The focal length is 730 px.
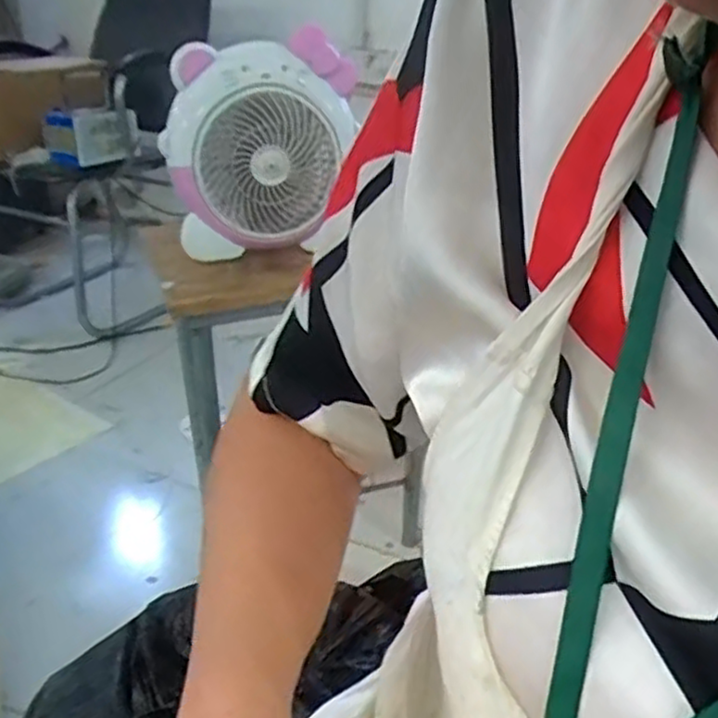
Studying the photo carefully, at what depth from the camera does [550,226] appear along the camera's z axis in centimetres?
22.7

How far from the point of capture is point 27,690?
1.066 metres

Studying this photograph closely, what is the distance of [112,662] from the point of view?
810 mm

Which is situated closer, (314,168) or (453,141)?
(453,141)

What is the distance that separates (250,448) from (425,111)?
19.7 centimetres

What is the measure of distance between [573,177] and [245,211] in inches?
30.88

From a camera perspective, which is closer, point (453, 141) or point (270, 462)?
point (453, 141)

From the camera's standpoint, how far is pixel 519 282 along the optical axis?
238 millimetres

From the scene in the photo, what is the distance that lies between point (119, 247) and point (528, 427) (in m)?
2.287

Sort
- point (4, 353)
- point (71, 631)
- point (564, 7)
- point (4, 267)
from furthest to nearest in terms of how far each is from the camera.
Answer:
point (4, 267) → point (4, 353) → point (71, 631) → point (564, 7)

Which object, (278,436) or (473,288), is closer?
(473,288)

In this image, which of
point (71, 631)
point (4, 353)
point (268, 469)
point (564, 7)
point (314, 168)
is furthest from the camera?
point (4, 353)

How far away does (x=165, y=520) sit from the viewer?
1.325m

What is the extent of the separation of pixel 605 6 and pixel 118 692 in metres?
0.800

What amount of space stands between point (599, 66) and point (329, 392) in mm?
190

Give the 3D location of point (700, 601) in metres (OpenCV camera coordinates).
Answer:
(0.090, 0.064, 0.192)

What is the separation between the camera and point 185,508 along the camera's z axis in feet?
4.467

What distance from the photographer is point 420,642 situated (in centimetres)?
39.7

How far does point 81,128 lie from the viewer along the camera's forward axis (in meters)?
1.757

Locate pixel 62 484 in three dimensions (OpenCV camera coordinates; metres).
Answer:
(-0.573, 0.242, 1.411)

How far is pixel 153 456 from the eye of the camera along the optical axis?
1.485 m

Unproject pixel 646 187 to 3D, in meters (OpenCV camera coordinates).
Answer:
(0.079, -0.047, 0.201)

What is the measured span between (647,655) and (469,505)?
69 millimetres
